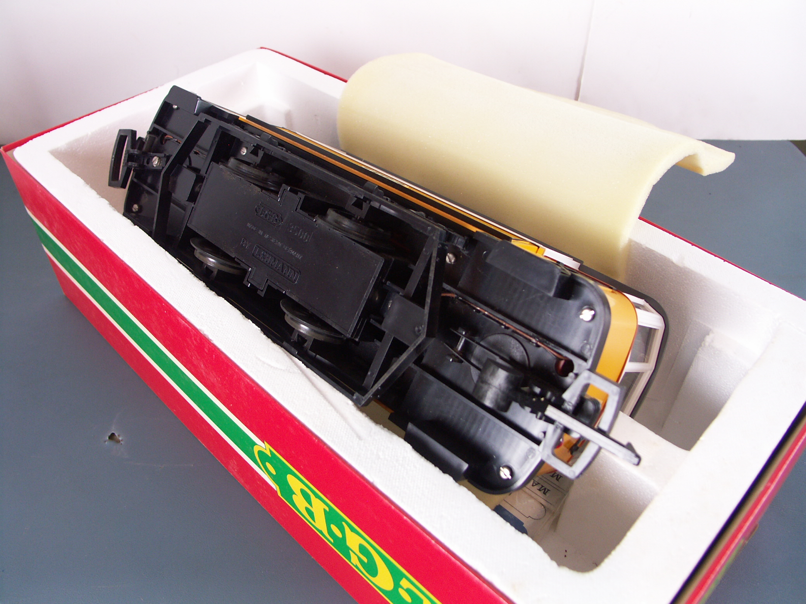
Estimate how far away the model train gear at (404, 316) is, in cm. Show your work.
Edge pixels: (110, 156), (638, 463)
Real span: about 31.9 cm
Span in the image = sqrt((638 - 110)^2 + (463 - 156)^2) = 611 px
Focal length: about 650 px
Depth = focal length * real span / span in the image = 650 * 31.9 / 611 = 33.9 cm
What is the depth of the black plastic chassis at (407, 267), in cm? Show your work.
Edge pixels: (111, 156), (639, 458)
Real span: about 29.5 cm
Span in the image = sqrt((639 - 111)^2 + (458 - 156)^2) = 608 px
Depth = focal length * real span / span in the image = 650 * 29.5 / 608 = 31.5 cm
